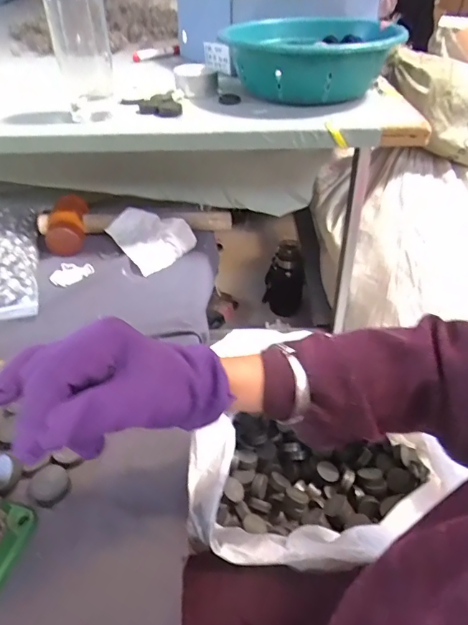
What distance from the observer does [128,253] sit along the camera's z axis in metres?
0.680

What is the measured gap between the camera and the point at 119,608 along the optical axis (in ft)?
1.085

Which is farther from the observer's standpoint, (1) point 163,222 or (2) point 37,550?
(1) point 163,222

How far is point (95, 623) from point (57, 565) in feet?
0.198

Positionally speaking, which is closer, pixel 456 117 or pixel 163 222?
pixel 163 222

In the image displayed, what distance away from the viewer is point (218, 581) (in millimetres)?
402

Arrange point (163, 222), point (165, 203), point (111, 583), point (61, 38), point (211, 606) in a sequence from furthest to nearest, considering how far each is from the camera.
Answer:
point (165, 203) > point (163, 222) > point (61, 38) > point (211, 606) > point (111, 583)

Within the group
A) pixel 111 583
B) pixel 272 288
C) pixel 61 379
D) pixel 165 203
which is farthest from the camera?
pixel 272 288

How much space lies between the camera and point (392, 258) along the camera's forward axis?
2.911 feet

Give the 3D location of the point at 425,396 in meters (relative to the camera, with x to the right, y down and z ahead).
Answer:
(0.136, 0.060, 0.322)

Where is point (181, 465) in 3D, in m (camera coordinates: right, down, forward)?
(-0.050, 0.144, 0.427)

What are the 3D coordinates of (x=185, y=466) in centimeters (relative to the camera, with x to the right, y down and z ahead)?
(-4.6, 14.5, 42.6)

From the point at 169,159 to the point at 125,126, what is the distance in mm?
101

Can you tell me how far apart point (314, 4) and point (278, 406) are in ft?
2.547

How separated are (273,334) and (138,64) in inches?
25.79

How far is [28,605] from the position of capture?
338 mm

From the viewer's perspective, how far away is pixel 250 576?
39.8 centimetres

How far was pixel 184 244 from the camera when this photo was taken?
0.687 meters

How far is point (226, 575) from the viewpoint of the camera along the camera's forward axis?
0.403 meters

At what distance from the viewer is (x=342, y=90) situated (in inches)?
25.09

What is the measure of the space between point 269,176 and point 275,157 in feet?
0.164

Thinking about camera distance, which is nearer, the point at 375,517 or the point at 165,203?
the point at 375,517

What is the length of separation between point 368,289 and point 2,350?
68.1 cm
